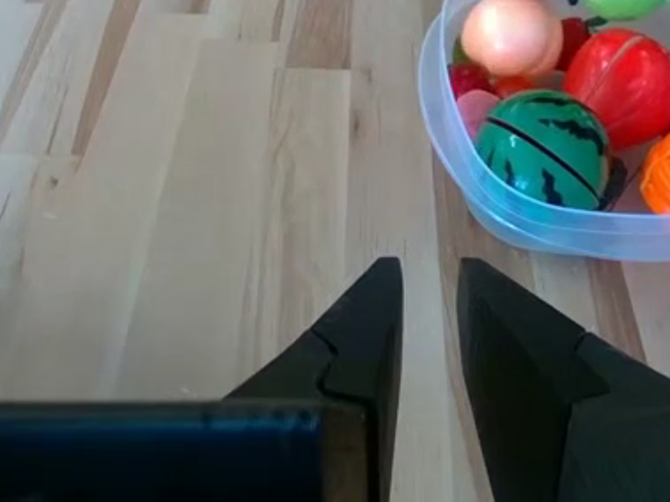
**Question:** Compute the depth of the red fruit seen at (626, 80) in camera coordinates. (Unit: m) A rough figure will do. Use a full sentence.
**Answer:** In camera coordinates, the red fruit seen at (626, 80) has a depth of 0.26 m.

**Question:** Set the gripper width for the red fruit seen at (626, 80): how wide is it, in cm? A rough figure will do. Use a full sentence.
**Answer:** The width across the red fruit seen at (626, 80) works out to 6 cm.

